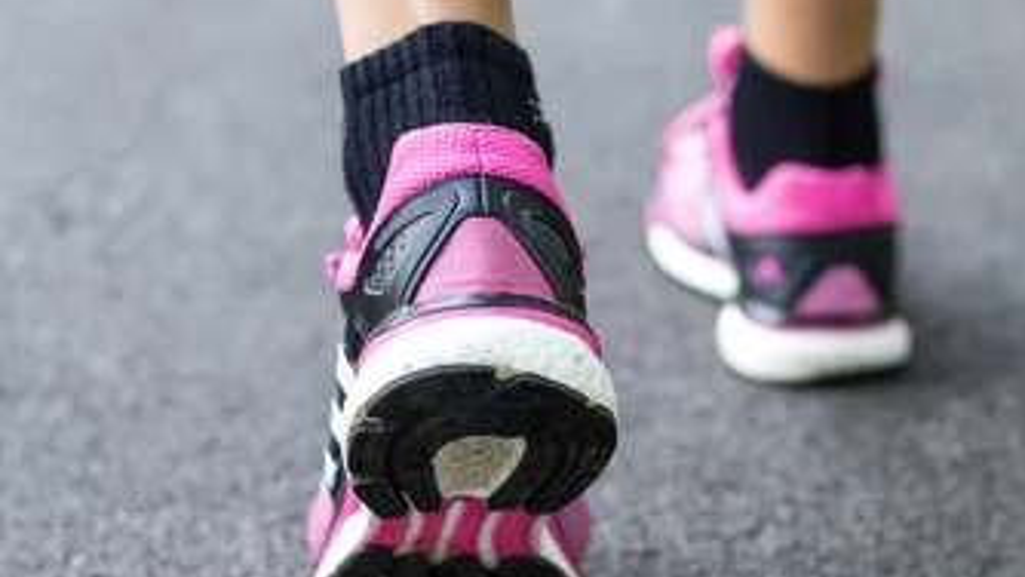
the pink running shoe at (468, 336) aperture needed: 7.6 cm
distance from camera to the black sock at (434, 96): 109.2 cm
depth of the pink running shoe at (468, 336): 103.2 cm
